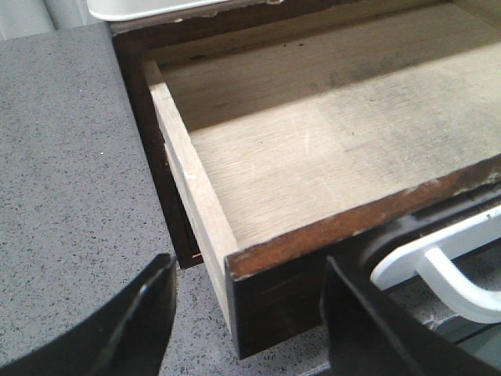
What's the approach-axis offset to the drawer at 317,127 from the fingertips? 15.5 centimetres.
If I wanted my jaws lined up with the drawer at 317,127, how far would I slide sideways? 4.7 centimetres to the right.
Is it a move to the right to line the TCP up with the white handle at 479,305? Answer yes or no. Yes.
